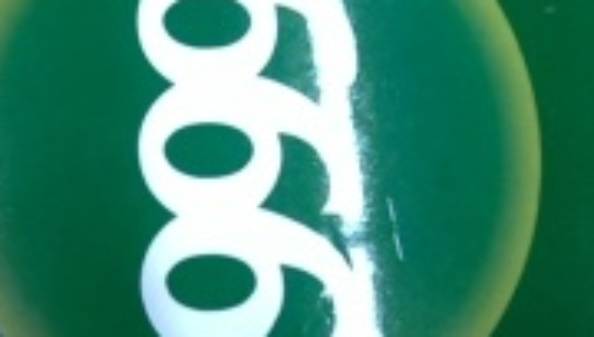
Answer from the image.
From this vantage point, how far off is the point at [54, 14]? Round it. approx. 2 inches
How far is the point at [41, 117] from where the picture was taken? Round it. approx. 2 inches
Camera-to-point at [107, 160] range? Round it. approx. 2 inches
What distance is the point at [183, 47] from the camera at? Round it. approx. 2 inches
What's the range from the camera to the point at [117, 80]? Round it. approx. 2 inches
